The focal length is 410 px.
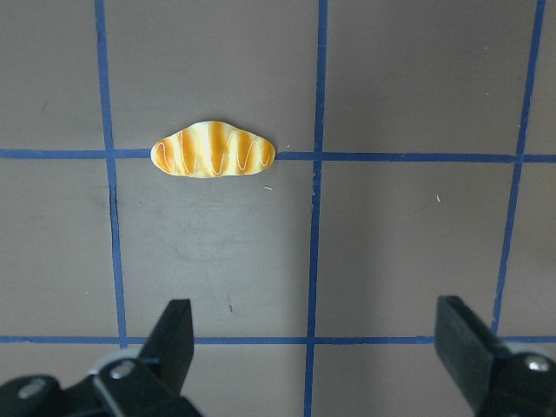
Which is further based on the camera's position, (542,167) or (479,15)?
(542,167)

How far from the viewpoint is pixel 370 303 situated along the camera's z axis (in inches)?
20.27

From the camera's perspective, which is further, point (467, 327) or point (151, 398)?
point (467, 327)

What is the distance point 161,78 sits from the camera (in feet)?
1.466

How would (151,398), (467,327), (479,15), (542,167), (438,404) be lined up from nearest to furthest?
1. (151,398)
2. (467,327)
3. (479,15)
4. (542,167)
5. (438,404)

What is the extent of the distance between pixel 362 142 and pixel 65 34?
34.5cm

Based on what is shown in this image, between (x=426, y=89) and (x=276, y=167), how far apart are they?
7.49 inches

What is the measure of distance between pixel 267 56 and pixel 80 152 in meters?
0.238

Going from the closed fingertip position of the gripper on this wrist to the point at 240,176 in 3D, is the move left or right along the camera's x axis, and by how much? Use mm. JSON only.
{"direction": "left", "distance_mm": 64}

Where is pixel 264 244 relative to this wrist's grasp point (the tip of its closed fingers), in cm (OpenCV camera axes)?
(-3.6, 0.7, 33.4)

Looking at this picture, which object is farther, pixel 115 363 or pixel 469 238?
pixel 469 238

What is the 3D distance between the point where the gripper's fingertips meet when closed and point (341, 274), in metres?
0.354

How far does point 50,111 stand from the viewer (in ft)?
1.480

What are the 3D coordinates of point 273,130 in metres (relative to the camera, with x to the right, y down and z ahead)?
(-0.014, -0.087, 0.463)

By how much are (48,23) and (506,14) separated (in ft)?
1.626

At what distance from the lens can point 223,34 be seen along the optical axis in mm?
439

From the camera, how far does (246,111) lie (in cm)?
45.7

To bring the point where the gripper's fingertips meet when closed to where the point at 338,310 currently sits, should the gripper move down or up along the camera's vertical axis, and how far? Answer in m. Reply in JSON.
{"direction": "down", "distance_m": 0.092}

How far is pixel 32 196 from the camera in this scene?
0.471 meters

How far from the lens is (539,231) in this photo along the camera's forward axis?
1.638 ft

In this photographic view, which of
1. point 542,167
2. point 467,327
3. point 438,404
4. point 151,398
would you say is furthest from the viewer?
point 438,404

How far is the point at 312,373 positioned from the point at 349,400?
65 mm

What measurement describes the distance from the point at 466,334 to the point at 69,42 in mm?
477

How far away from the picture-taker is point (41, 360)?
51.9cm

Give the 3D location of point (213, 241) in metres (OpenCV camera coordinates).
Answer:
(-0.087, 0.041, 0.490)

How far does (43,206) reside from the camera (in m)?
0.474

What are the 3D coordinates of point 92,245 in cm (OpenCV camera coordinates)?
(-23.1, 4.6, 48.7)
